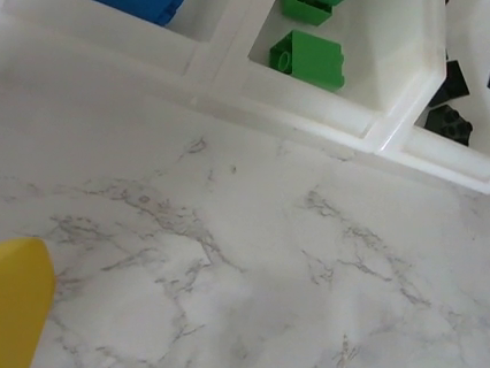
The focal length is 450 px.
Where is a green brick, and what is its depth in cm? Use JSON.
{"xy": [304, 56], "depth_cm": 28.5}
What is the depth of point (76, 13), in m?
0.213
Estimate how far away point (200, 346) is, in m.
0.240
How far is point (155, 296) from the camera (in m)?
0.236
